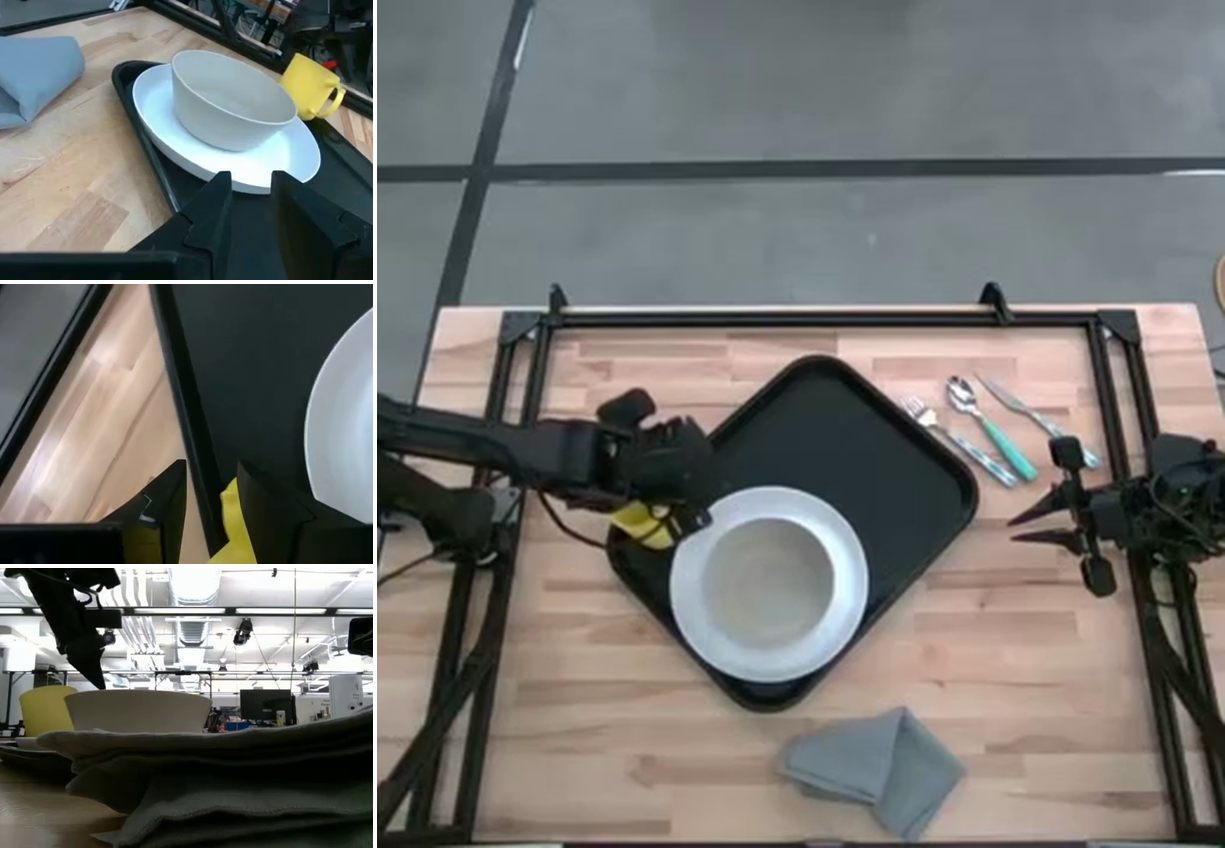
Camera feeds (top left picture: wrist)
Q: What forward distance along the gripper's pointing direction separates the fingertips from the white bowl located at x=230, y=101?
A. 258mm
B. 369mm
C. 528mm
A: B
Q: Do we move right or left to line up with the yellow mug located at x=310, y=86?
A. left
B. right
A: B
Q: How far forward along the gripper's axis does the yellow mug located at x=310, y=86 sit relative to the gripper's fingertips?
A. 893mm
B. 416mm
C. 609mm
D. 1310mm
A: B
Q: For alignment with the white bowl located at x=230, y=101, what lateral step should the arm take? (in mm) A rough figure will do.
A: left: 8mm
